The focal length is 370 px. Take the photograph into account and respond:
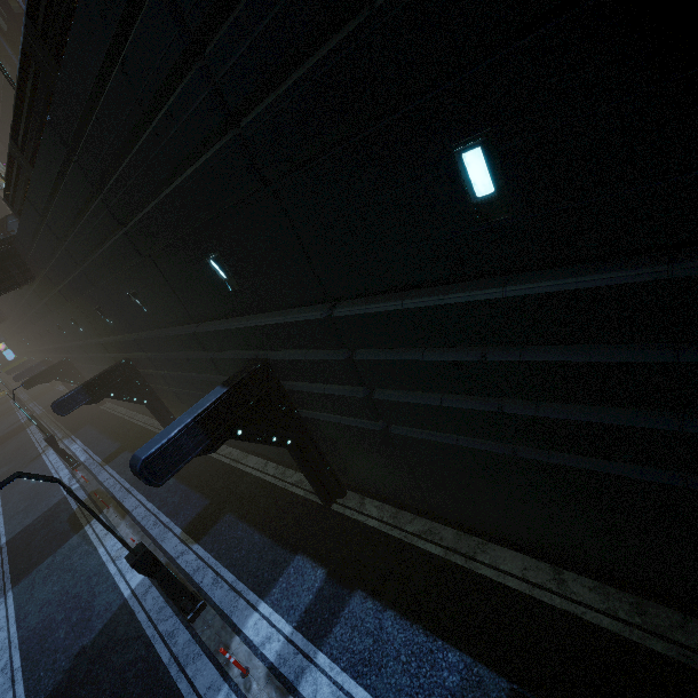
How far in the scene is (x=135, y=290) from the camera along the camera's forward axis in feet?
40.4

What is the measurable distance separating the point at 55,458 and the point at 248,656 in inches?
980

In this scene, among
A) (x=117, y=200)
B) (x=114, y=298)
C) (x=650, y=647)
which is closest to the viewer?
(x=650, y=647)

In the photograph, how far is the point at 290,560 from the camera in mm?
9726

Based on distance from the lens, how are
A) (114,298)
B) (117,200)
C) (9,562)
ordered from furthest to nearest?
(9,562) → (114,298) → (117,200)

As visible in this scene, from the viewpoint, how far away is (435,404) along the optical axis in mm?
6325

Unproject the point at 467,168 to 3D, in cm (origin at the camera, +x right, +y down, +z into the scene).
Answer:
(126, -192, 394)

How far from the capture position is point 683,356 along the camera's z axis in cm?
373

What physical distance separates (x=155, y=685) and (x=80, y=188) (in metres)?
12.4

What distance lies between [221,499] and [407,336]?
10896 mm

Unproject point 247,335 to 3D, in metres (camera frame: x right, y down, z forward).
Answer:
(-2.48, -0.32, 8.95)

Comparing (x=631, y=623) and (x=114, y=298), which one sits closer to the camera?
(x=631, y=623)

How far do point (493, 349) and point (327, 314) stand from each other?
300 centimetres

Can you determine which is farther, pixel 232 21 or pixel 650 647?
pixel 650 647

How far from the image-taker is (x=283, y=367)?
882cm

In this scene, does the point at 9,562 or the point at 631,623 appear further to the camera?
the point at 9,562

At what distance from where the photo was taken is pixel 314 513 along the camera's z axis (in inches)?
425

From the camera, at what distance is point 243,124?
5.28 meters

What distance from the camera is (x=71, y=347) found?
26030 mm

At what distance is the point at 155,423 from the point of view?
74.1ft

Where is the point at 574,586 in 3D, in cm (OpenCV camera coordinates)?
(409, 431, 667)

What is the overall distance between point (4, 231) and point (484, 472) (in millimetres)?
28426

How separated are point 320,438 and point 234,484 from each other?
5.44m
